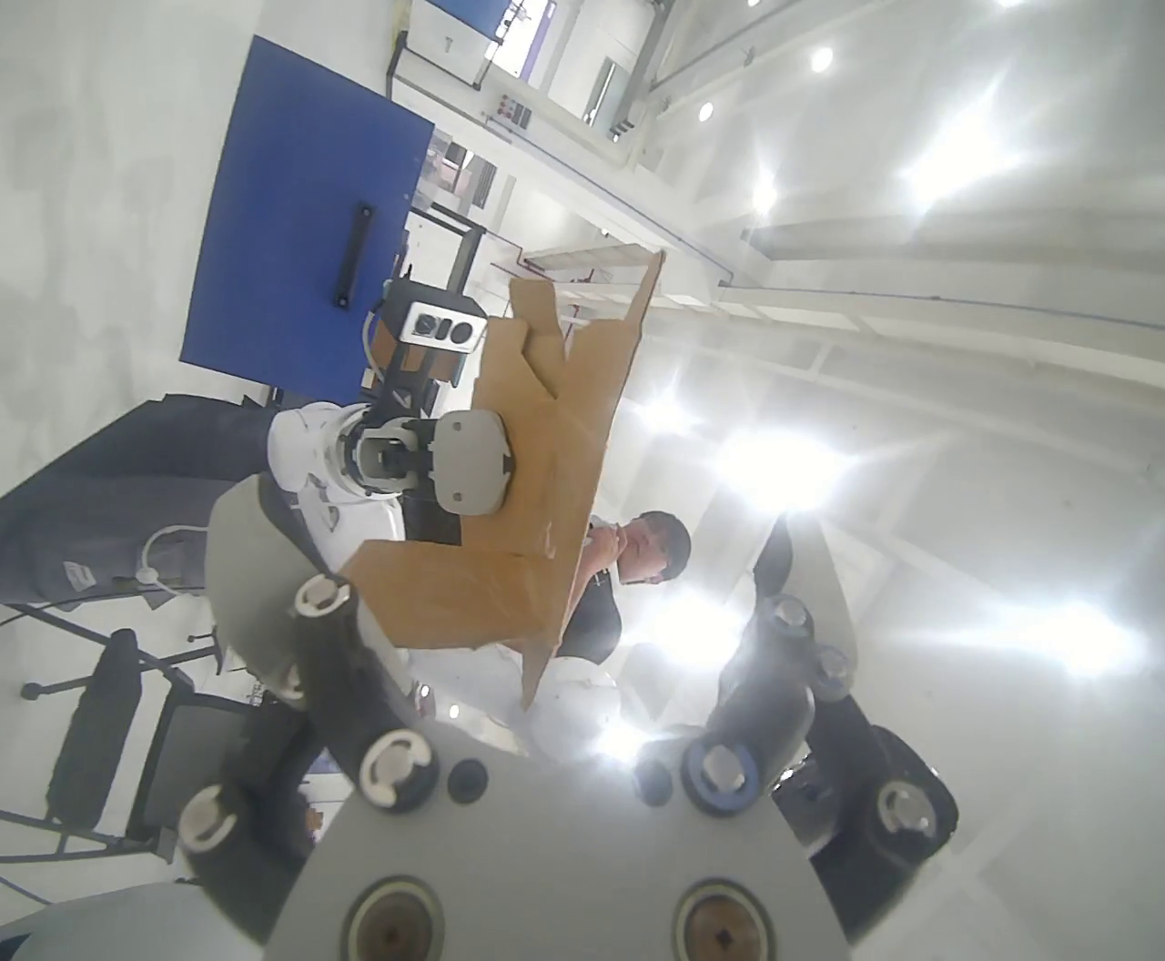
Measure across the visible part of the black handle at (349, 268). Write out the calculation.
True span ≈ 13.8 cm
Endpoints: (339, 307), (367, 203)
Span in pixels = √((367 − 339)² + (307 − 203)²) = 108 px
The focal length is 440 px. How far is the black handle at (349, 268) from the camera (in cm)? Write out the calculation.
Distance = focal length × true span / span in pixels = 440 × 13.8 / 108 = 56.2 cm
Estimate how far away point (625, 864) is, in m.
0.05
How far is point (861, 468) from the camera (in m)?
4.95
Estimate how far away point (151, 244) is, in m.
0.34
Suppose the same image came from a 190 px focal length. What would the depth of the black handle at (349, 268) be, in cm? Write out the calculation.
Distance = focal length × true span / span in pixels = 190 × 13.8 / 108 = 24.3 cm
